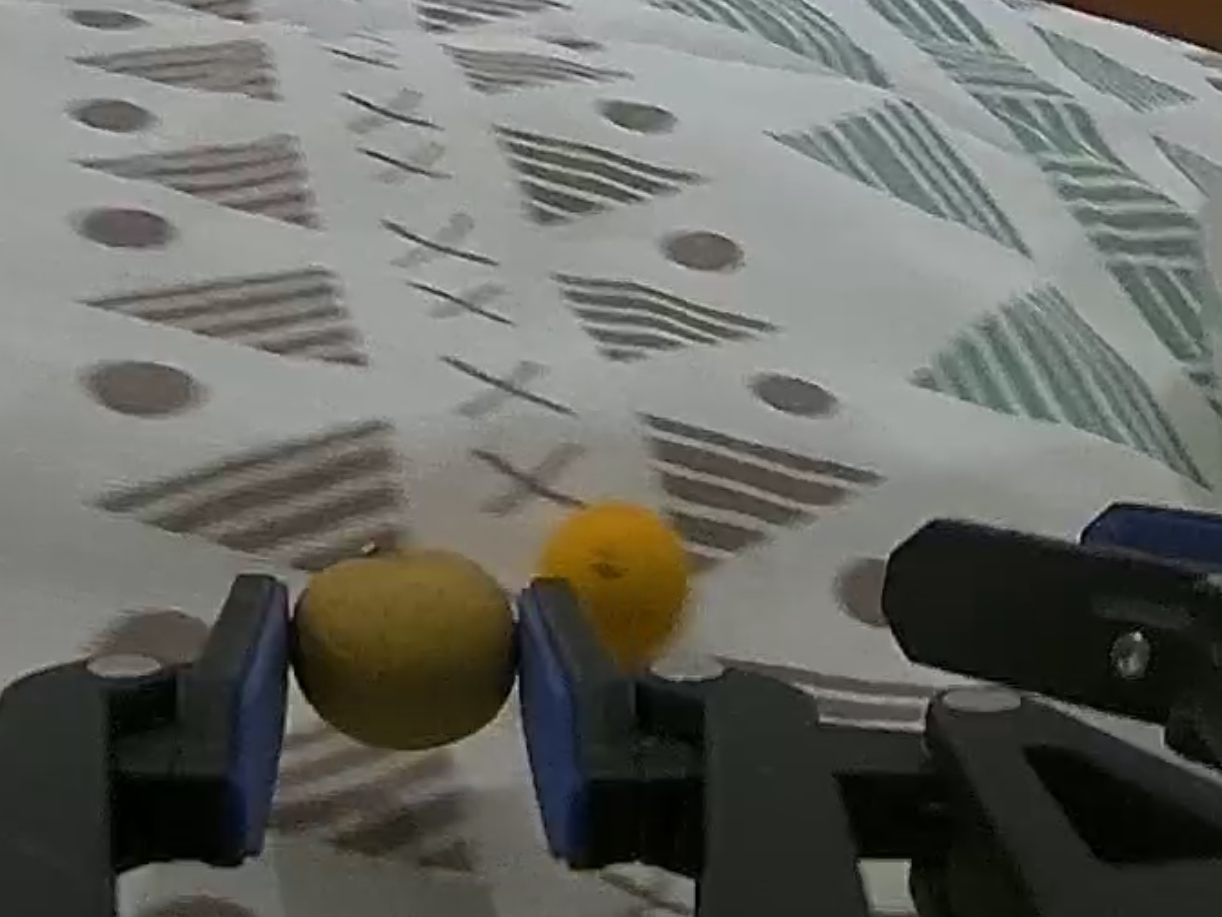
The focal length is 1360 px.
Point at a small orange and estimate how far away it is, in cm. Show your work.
Pixel: (621, 556)
Endpoints: (571, 512), (674, 629)
Apparent size = sqrt((674 - 571)**2 + (629 - 512)**2) = 156 px
True size ~ 2.4 cm
Distance from the camera = focal length * true size / apparent size = 1360 * 2.4 / 156 = 20.9 cm
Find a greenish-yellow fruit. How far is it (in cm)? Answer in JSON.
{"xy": [400, 638], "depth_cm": 13.3}
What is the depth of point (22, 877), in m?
0.07
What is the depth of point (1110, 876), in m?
0.07
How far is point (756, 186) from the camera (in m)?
0.32
